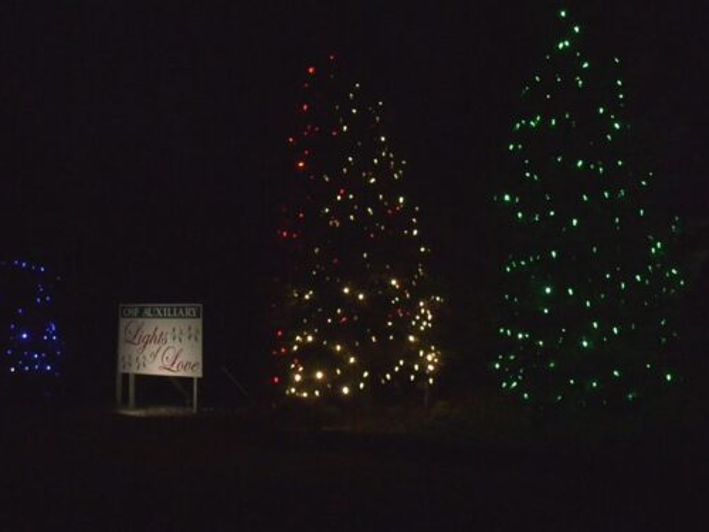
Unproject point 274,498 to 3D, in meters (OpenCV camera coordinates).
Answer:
(-0.78, 2.25, 10.42)

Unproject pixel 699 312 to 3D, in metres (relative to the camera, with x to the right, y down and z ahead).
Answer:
(6.83, 0.93, 21.82)

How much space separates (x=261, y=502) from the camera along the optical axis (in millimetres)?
10154

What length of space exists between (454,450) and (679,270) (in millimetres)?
4451

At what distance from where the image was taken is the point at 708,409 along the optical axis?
609 inches

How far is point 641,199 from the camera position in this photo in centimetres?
1485

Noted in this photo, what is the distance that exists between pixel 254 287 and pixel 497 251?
10844 mm

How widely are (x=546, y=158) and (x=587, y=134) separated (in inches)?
24.7

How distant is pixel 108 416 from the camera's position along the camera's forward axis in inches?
753

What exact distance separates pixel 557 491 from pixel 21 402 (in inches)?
568

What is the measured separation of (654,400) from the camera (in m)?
15.1

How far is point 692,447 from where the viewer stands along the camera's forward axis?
42.6 ft

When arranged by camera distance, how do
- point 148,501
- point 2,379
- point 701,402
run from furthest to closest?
point 2,379
point 701,402
point 148,501

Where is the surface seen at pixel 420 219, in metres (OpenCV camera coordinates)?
(1.09, -0.77, 17.95)

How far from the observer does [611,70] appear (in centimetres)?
1500

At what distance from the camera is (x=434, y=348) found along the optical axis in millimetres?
17636

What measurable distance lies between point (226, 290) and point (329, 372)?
13.3 metres

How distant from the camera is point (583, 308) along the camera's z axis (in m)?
14.5

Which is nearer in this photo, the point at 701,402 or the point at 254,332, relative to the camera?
the point at 701,402

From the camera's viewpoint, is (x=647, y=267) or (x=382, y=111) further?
(x=382, y=111)

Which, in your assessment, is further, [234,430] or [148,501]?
[234,430]

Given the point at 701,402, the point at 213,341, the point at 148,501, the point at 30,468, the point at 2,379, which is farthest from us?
the point at 213,341

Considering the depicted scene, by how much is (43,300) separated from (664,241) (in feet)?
42.6
